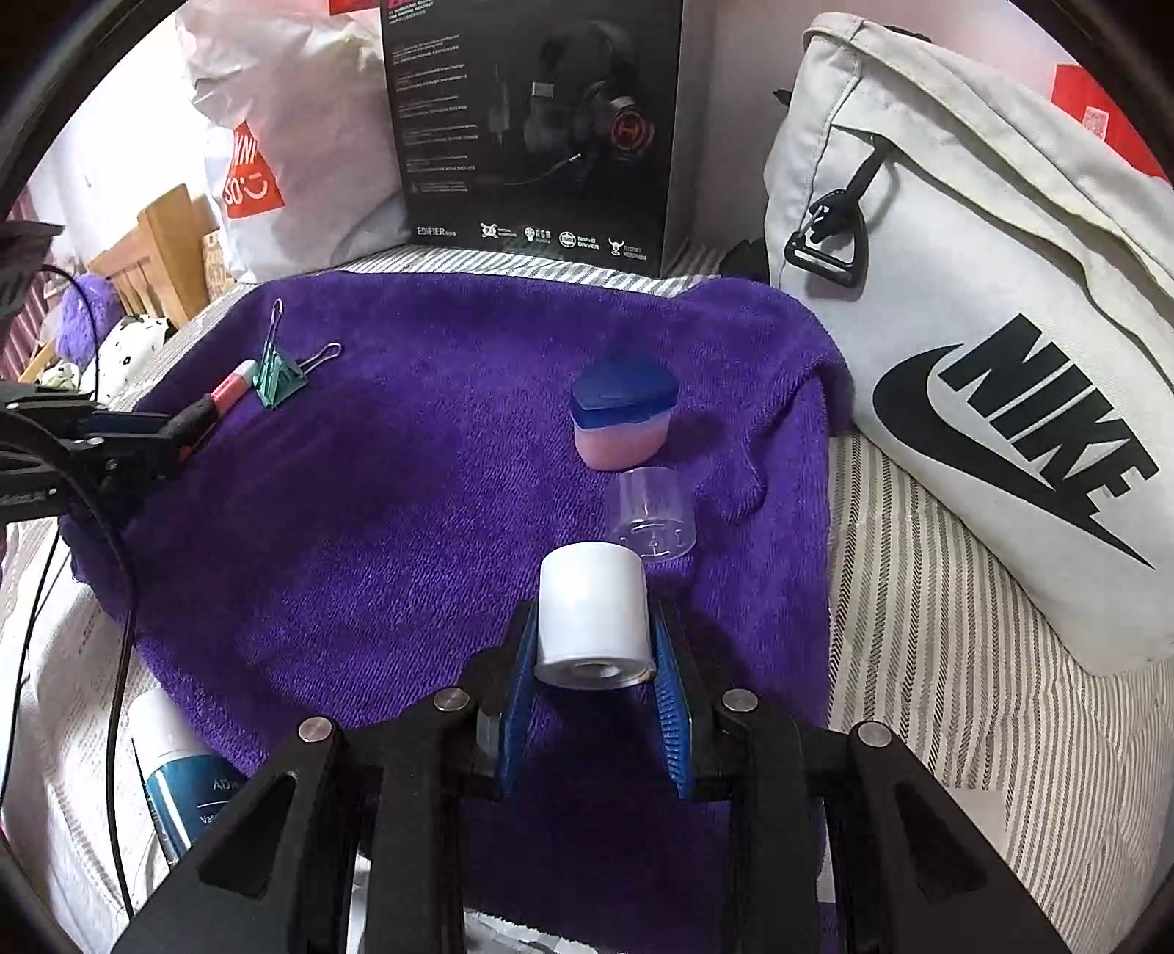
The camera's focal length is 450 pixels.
Question: Report the longest visible dimension of the white cylinder at (x=593, y=594). Answer in millimetres. Number only.
Answer: 38

Question: how wide the white cylinder at (x=593, y=594) is, in millimetres? Number only.
Answer: 26

